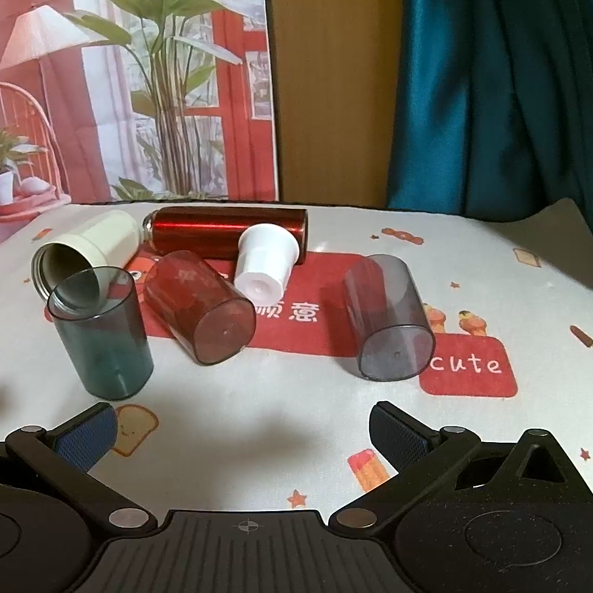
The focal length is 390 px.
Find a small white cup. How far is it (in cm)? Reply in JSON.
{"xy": [265, 263], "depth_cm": 35.8}
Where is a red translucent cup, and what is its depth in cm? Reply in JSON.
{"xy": [202, 314], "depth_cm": 28.9}
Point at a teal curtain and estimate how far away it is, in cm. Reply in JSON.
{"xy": [511, 81], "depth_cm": 33.0}
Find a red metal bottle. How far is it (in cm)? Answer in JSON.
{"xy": [228, 229], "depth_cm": 42.6}
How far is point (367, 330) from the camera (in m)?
0.271
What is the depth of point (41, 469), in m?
0.068
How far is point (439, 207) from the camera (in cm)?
54.2
